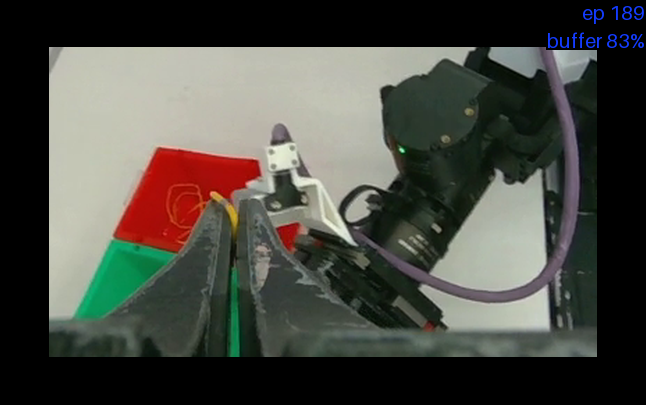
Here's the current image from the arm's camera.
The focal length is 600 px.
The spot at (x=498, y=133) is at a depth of 42 cm.
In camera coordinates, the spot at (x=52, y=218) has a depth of 75 cm.
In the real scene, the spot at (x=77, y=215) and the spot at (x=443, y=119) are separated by 55 cm, point to point.
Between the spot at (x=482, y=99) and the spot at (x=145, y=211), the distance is 42 cm.
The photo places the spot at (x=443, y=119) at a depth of 36 cm.
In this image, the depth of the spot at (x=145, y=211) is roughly 66 cm.
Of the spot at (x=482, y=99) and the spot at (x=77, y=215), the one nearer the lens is the spot at (x=482, y=99).
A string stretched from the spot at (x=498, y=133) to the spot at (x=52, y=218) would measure 58 cm.
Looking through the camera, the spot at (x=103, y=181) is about 77 cm away.
